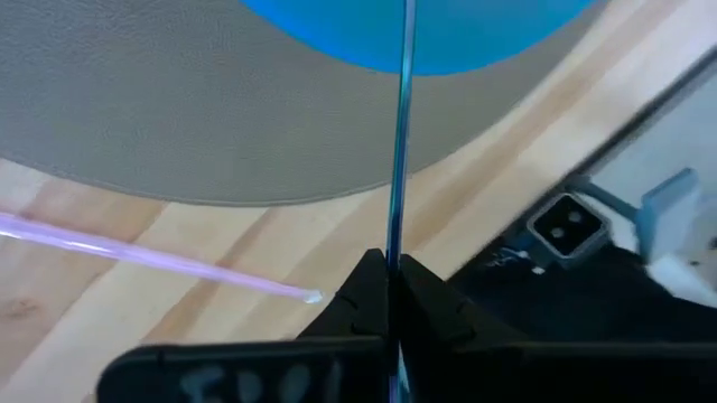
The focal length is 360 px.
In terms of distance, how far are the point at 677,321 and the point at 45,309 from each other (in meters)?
0.82

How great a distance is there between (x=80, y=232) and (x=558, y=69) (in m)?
0.28

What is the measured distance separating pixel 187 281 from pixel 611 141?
33.6 centimetres

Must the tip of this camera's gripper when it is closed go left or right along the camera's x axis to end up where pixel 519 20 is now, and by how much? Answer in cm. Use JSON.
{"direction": "right", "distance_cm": 3.9}

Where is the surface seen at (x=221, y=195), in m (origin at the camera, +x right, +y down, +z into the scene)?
(-0.071, -0.005, 0.184)

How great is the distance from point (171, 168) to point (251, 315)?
0.411 feet

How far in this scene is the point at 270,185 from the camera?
19.2 cm

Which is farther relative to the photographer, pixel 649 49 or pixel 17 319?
pixel 649 49

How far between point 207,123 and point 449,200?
0.17 meters

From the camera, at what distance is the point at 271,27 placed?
0.15 m

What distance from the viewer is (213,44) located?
5.60 inches

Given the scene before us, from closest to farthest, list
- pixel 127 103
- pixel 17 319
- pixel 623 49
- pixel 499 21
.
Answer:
1. pixel 499 21
2. pixel 127 103
3. pixel 17 319
4. pixel 623 49

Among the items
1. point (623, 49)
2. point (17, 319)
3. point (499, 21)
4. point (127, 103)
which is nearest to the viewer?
point (499, 21)

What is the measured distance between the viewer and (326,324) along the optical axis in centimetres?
6.4

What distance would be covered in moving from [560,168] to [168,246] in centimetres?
28.7

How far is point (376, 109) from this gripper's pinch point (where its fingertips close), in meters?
0.11

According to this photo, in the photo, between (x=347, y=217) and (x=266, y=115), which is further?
(x=347, y=217)

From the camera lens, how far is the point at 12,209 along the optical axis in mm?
149

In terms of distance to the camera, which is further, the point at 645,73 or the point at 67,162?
the point at 645,73

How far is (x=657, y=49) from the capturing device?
0.831 ft

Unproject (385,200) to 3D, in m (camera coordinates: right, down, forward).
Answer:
(0.016, -0.003, 0.236)

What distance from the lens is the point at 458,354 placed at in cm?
5.6

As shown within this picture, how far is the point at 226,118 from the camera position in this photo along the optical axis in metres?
0.16

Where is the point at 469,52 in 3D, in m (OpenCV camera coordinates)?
(0.033, -0.047, 0.111)

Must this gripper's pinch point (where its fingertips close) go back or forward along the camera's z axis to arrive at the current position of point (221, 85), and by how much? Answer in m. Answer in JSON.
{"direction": "forward", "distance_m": 0.043}

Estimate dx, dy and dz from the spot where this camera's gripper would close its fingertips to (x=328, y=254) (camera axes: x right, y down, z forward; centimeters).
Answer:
(-3.2, 1.4, 13.5)

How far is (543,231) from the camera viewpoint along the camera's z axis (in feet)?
0.96
